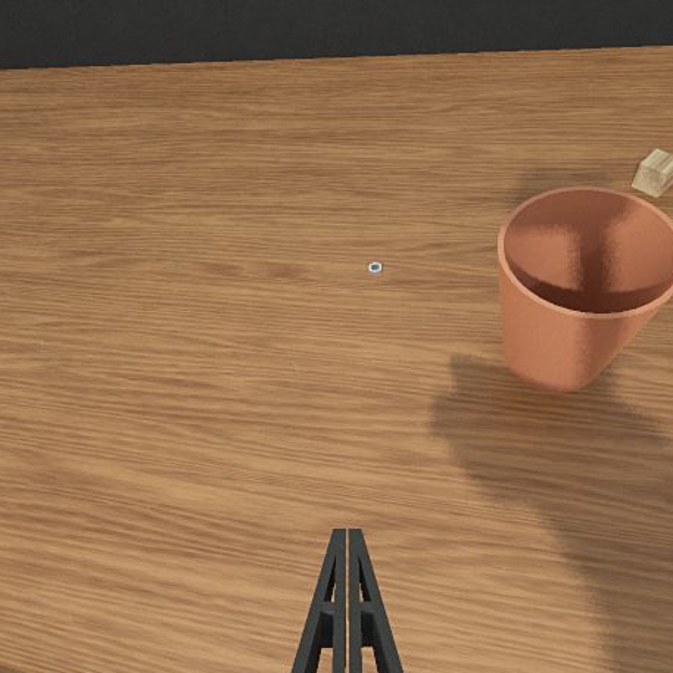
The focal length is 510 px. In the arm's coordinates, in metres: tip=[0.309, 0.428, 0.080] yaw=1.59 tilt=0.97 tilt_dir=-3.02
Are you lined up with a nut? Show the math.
Nut: pixel (377, 271)
Going straight down, the gripper lands at: (393, 609)
Error right in the picture ≈ -0.001 m
Error up in the picture ≈ 0.235 m
Picture right, in the arm's axes = (cos(yaw), sin(yaw)) = (cos(1.59), sin(1.59)) = (-0.019, 1.000)
Picture up, in the arm's axes = (-sin(yaw), cos(yaw)) = (-1.000, -0.019)
Move = error right × picture right + error up × picture up = -0.001 × (-0.019, 1.000) + 0.235 × (-1.000, -0.019) = (-0.235, -0.005) m
Target = tip + move = (0.309, 0.428) + (-0.235, -0.005) = (0.074, 0.423) m
Length of the move = √((-0.235)² + (-0.005)²) = 0.235 m
Lined up (within 0.02 m)? 0.235 ≥ 0.02, so no
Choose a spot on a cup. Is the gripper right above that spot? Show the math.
Cup: pixel (582, 273)
Going straight down, the gripper lands at: (393, 609)
Error right in the picture ≈ 0.131 m
Error up in the picture ≈ 0.184 m
Picture right, in the arm's axes = (cos(yaw), sin(yaw)) = (cos(1.59), sin(1.59)) = (-0.019, 1.000)
Picture up, in the arm's axes = (-sin(yaw), cos(yaw)) = (-1.000, -0.019)
Move = error right × picture right + error up × picture up = 0.131 × (-0.019, 1.000) + 0.184 × (-1.000, -0.019) = (-0.186, 0.128) m
Target = tip + move = (0.309, 0.428) + (-0.186, 0.128) = (0.123, 0.556) m
Length of the move = √((-0.186)² + 0.128²) = 0.226 m
Lined up (within 0.02 m)? 0.226 ≥ 0.02, so no
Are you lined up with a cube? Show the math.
Cube: pixel (657, 173)
Going straight down, the gripper lands at: (393, 609)
Error right in the picture ≈ 0.216 m
Error up in the picture ≈ 0.293 m
Picture right, in the arm's axes = (cos(yaw), sin(yaw)) = (cos(1.59), sin(1.59)) = (-0.019, 1.000)
Picture up, in the arm's axes = (-sin(yaw), cos(yaw)) = (-1.000, -0.019)
Move = error right × picture right + error up × picture up = 0.216 × (-0.019, 1.000) + 0.293 × (-1.000, -0.019) = (-0.297, 0.210) m
Target = tip + move = (0.309, 0.428) + (-0.297, 0.210) = (0.012, 0.638) m
Length of the move = √((-0.297)² + 0.210²) = 0.364 m
Lined up (within 0.02 m)? 0.364 ≥ 0.02, so no
